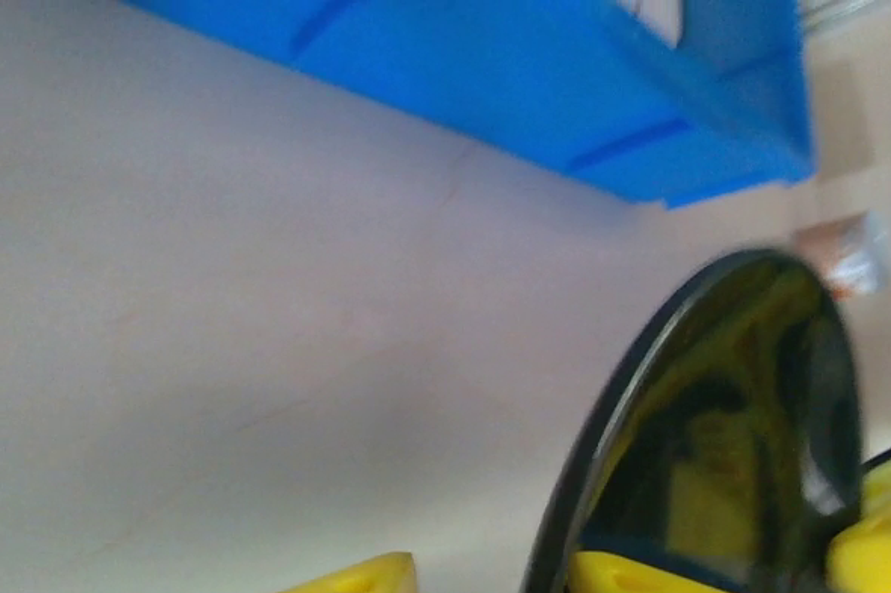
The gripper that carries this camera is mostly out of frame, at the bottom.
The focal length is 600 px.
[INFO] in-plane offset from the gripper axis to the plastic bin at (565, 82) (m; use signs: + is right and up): 0.027, 0.070
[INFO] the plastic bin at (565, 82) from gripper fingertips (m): 0.186
